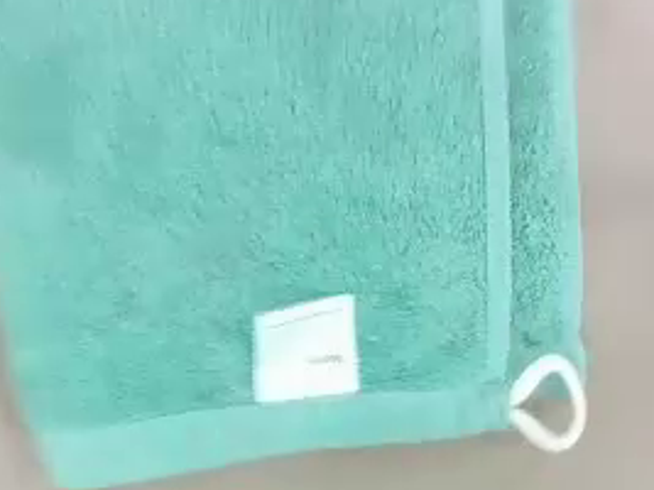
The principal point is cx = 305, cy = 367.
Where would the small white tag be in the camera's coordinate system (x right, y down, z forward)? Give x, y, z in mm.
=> (0, -9, 279)
